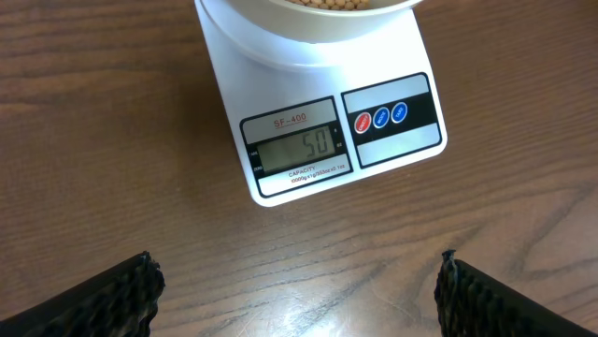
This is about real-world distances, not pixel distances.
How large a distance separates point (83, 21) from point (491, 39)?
1.042ft

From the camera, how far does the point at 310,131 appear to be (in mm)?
209

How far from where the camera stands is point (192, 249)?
0.211 metres

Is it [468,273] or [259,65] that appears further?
[259,65]

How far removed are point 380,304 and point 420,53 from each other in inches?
7.33

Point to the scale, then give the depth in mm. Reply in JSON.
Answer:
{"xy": [402, 151], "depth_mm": 220}

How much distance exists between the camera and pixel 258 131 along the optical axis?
20.3 cm

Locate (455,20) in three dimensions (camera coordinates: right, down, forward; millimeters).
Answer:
(129, -124, 251)

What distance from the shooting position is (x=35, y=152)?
20.3 cm

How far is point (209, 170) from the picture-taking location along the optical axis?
21.7 centimetres

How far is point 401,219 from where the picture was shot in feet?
0.758

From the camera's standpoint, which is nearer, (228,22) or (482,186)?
(228,22)

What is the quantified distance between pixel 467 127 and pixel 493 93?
0.039m

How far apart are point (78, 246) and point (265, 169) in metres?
0.136

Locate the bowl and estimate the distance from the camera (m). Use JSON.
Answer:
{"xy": [308, 23], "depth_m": 0.140}

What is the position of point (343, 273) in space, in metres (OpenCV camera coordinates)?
(0.031, 0.077, 0.222)

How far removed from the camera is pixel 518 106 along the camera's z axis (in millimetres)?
251

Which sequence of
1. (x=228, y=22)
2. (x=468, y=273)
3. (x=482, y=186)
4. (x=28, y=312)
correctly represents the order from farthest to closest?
(x=482, y=186), (x=228, y=22), (x=468, y=273), (x=28, y=312)

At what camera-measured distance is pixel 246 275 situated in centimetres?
21.4
